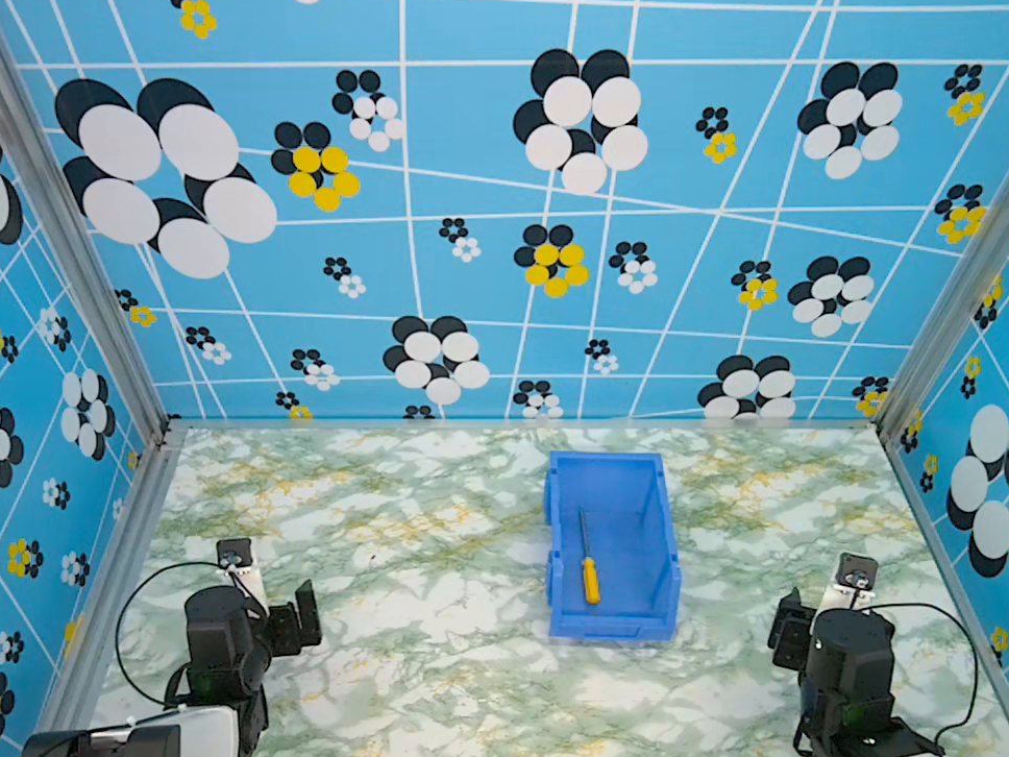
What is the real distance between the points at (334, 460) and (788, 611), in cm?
68.4
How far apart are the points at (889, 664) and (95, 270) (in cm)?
104.2
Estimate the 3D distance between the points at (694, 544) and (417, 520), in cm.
39.5
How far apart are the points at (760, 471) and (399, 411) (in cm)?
57.2
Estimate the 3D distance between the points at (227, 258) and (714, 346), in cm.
71.6
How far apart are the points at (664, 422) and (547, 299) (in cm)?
30.6
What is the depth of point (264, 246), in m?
1.032
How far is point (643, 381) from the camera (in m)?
1.213
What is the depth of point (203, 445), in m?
1.204
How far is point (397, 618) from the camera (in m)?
1.008
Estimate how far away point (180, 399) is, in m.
1.232
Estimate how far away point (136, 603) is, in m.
1.027
